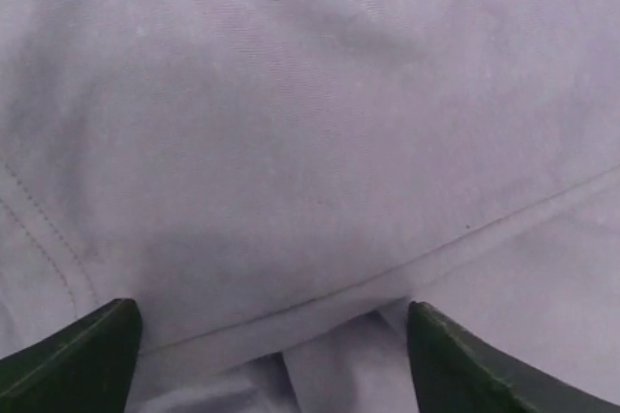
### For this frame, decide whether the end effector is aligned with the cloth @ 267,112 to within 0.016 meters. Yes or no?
No

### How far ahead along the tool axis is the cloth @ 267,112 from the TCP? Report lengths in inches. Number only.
1.6

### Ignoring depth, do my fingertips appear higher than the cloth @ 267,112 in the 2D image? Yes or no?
No

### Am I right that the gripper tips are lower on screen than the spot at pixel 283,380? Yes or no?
No

